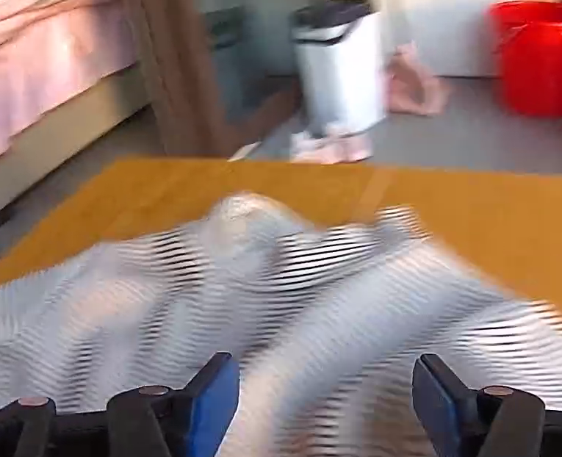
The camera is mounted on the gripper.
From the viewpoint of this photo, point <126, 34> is one hundred eighty centimetres away.
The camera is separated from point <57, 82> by one hundred sixty centimetres.
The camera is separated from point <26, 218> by one hundred fifty-three centimetres.
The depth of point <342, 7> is one hundred forty-seven centimetres.
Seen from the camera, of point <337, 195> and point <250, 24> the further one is point <250, 24>.
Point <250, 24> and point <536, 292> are one hundred seventy centimetres apart.
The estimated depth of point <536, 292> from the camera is twenty-six centimetres.
